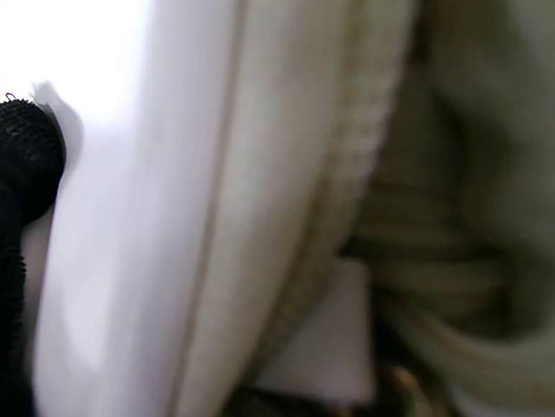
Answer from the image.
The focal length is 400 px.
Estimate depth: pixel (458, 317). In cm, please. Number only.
6.3
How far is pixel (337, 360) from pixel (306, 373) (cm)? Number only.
0.5
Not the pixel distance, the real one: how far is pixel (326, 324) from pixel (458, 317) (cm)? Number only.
1.9
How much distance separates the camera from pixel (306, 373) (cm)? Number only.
5.6
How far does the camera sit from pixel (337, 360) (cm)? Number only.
5.8
